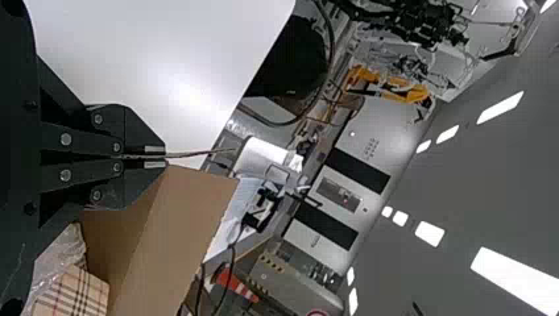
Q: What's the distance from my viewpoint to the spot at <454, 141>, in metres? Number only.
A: 6.12
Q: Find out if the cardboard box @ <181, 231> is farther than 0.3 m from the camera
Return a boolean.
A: false
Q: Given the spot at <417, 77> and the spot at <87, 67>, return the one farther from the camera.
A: spot at <417, 77>
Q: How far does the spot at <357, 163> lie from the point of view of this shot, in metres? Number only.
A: 9.68
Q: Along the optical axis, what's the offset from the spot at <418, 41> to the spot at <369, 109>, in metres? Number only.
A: 6.97
